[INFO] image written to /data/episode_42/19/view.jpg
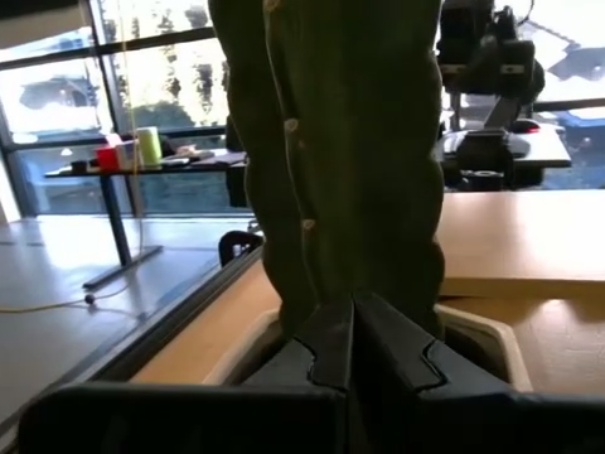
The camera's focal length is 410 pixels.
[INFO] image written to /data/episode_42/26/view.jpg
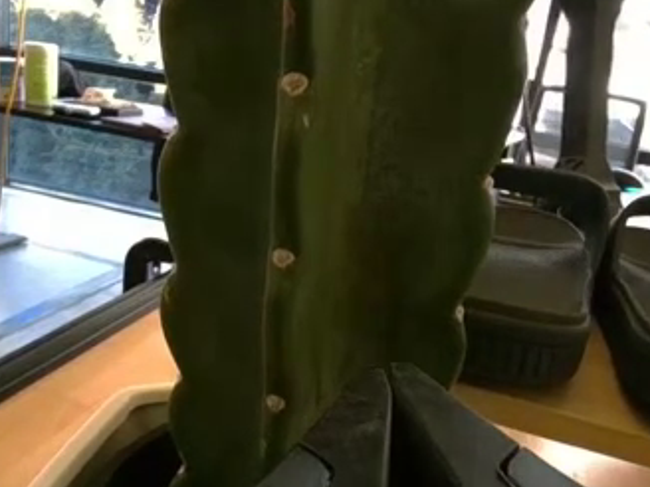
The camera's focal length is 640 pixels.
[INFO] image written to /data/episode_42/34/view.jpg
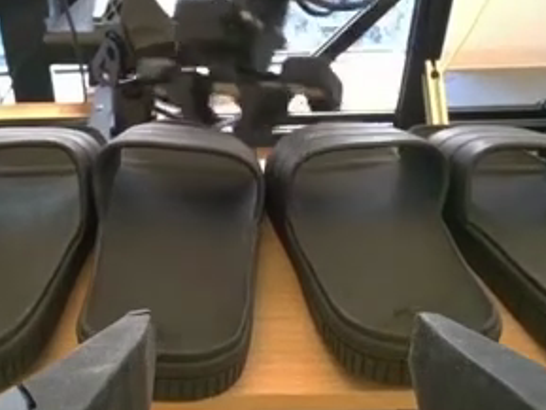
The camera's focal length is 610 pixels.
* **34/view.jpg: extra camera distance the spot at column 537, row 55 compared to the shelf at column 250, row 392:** 11 feet.
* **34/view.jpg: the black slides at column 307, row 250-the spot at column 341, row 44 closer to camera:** The black slides at column 307, row 250.
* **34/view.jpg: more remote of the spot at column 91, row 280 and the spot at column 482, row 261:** The spot at column 482, row 261.
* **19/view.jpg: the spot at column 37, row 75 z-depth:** 13 feet.
